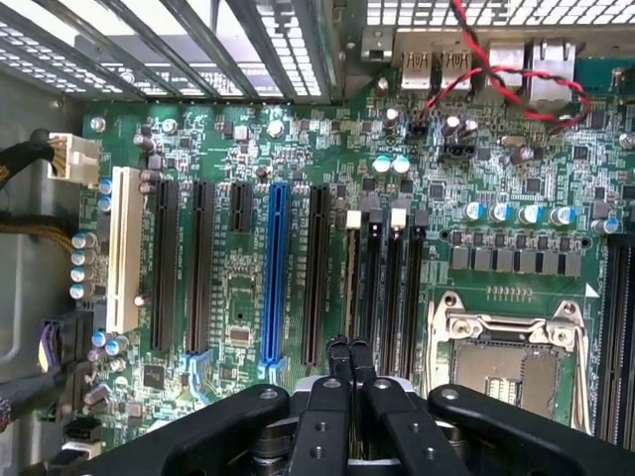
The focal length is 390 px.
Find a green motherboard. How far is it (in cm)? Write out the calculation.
Position in the image: (503, 302)
Edge pixels: (141, 260), (604, 244)
Span in pixels = sqrt((604 - 141)^2 + (260 - 244)^2) = 463 px
True span: about 23.6 cm
Distance = focal length * true span / span in pixels = 390 * 23.6 / 463 = 19.9 cm
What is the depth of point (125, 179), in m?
0.197
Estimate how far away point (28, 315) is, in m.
0.195
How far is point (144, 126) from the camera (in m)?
0.210
